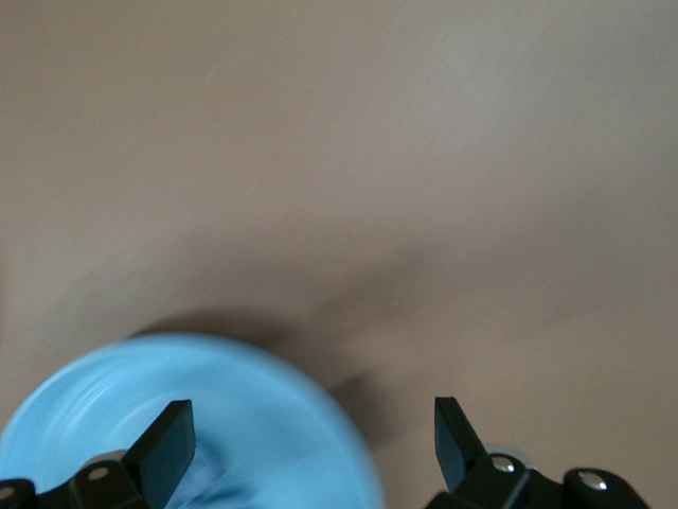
The plate at column 233, row 414 is at a depth of 21 centimetres.
Point column 639, row 248 is at a depth of 20 centimetres.
Point column 79, row 445 is at a depth of 22 centimetres.
Point column 32, row 380 is at a depth of 23 centimetres.
